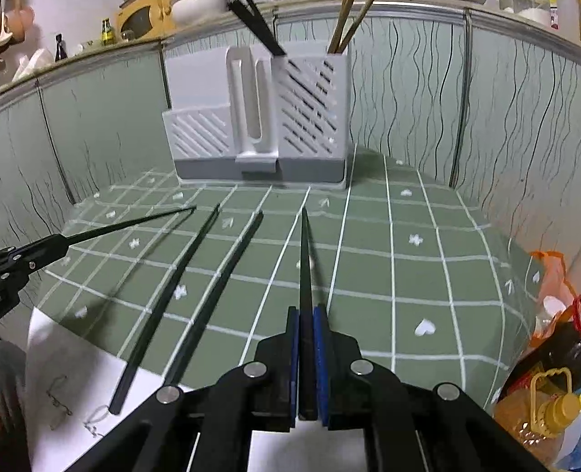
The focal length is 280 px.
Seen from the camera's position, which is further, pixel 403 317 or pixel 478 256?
pixel 478 256

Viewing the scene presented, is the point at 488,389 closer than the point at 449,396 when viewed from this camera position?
No

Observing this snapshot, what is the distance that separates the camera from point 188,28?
0.643m

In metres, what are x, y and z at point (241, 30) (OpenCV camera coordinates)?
(-0.136, -0.549, 0.592)

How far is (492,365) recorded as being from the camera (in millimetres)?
146

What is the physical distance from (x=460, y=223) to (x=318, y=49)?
27.5 centimetres

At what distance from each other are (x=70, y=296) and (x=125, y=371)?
13.1 cm

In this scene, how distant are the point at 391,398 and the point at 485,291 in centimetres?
18.3

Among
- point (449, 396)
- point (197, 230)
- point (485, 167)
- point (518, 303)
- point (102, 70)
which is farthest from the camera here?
point (102, 70)

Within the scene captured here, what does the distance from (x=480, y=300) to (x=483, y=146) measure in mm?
468

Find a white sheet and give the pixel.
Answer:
[70,367]

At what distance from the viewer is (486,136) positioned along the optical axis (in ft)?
1.513

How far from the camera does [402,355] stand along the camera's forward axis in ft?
0.522

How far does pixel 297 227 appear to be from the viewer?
277 millimetres

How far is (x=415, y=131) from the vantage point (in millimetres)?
557

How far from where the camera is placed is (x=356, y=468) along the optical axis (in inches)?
4.11

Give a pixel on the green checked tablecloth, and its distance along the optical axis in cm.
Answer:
(420,285), 20.5 cm

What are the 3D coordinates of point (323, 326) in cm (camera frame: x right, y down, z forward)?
(1.2, 3.5, 10.3)

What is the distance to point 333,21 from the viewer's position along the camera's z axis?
49.1cm
